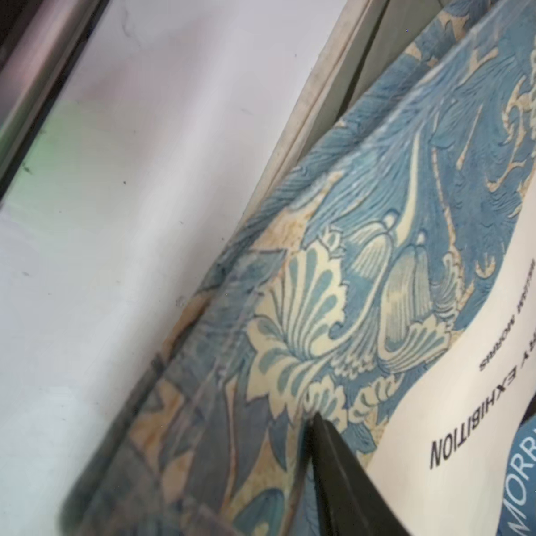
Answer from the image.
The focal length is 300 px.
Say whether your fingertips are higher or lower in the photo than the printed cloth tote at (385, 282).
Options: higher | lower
lower
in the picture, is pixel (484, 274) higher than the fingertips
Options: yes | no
yes
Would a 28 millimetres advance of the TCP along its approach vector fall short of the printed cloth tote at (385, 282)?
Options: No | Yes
Yes
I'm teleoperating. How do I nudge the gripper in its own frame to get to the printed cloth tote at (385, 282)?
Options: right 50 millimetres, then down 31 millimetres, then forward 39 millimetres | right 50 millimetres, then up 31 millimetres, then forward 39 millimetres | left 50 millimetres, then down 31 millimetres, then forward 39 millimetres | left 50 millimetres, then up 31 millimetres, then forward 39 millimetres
right 50 millimetres, then up 31 millimetres, then forward 39 millimetres
